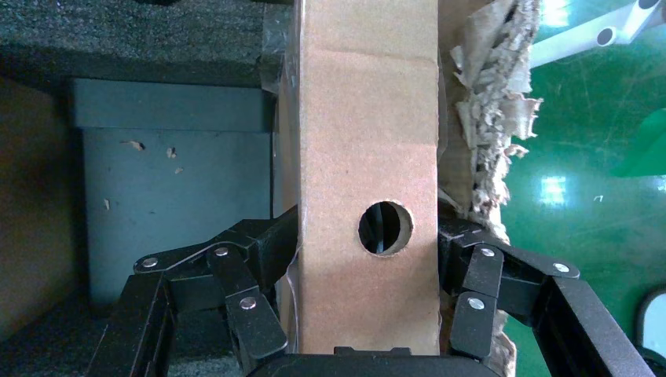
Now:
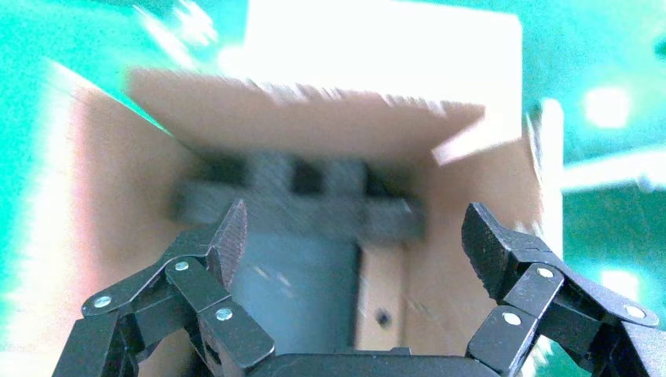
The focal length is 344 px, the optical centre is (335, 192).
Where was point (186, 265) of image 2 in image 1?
on the gripper
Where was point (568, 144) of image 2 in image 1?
out of view
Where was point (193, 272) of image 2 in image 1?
on the gripper
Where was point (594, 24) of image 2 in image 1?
out of view
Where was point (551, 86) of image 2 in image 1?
out of view
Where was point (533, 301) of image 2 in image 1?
on the gripper
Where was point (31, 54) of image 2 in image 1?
out of view
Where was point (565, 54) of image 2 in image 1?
out of view
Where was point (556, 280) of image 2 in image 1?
on the gripper
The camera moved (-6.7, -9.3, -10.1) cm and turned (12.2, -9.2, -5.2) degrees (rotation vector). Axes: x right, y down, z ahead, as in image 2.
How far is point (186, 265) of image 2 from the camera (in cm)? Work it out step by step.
In image 1: it moves with the camera, so can't triangulate
Depth by eye ≈ 10.0 cm
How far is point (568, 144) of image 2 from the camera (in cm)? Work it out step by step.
In image 1: out of view, so can't triangulate
Depth by eye ≈ 46.6 cm
